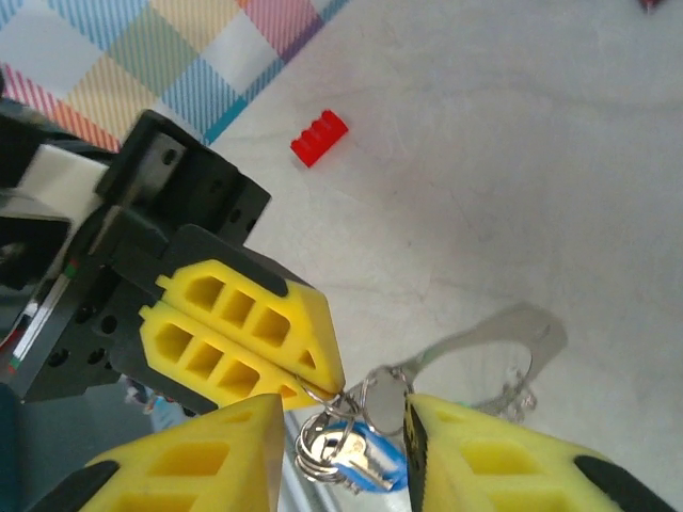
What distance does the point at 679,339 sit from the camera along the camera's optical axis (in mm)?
249

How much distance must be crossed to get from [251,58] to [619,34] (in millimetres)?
481

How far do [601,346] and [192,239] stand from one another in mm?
263

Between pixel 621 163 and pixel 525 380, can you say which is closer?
pixel 525 380

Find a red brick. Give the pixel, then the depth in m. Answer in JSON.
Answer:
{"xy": [319, 139], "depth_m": 0.473}

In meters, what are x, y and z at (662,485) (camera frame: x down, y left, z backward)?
(0.124, -0.177, -0.227)

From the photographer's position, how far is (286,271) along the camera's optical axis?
0.498ft

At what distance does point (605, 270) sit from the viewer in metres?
0.284

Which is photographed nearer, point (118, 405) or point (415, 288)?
point (415, 288)

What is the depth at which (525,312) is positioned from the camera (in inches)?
11.81

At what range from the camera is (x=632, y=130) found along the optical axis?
0.313 metres

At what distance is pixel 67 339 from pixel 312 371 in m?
0.080

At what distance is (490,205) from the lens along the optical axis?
0.349 metres

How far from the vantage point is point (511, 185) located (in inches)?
13.65

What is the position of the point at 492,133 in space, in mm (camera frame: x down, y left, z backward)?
(-112, -141, -377)

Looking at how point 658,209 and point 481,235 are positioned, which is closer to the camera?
point 658,209

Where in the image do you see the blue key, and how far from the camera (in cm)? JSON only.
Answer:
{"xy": [367, 469], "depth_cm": 14.3}

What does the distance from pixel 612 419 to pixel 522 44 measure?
1.114ft

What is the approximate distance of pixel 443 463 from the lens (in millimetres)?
62
